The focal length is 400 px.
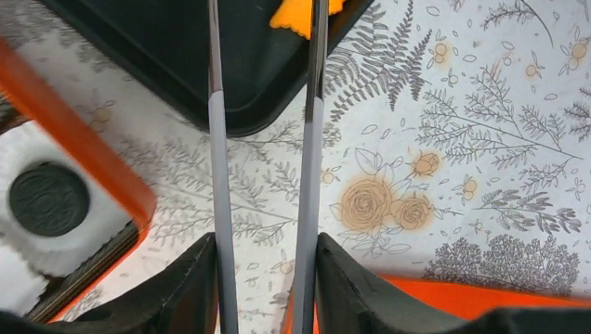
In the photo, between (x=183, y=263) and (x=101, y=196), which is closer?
(x=183, y=263)

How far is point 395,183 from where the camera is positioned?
0.312 m

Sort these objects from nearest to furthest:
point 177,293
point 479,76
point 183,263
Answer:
point 177,293
point 183,263
point 479,76

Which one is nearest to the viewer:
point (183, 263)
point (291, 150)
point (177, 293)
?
point (177, 293)

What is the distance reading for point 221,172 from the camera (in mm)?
138

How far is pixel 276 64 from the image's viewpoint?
10.73 inches

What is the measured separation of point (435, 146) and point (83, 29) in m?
0.251

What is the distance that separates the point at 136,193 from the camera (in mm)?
232

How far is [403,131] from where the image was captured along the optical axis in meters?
0.306

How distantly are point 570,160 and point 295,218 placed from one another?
0.774 feet

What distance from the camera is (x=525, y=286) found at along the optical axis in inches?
14.28

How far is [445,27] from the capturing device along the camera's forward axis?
0.978 ft

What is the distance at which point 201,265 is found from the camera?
0.106 metres

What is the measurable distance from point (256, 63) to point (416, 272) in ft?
0.688

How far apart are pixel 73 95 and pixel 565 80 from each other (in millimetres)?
360

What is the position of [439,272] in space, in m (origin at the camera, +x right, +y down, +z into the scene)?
(0.119, 0.088, 0.337)

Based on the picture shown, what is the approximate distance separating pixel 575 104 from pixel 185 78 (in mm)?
304

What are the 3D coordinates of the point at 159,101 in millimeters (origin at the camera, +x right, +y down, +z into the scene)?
(-89, -43, 260)

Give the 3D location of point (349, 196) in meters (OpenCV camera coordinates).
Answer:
(0.040, 0.022, 0.305)

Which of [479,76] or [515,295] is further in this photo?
[515,295]

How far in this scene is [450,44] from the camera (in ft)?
0.989

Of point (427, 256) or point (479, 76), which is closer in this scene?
point (479, 76)

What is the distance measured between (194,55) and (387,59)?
133 millimetres
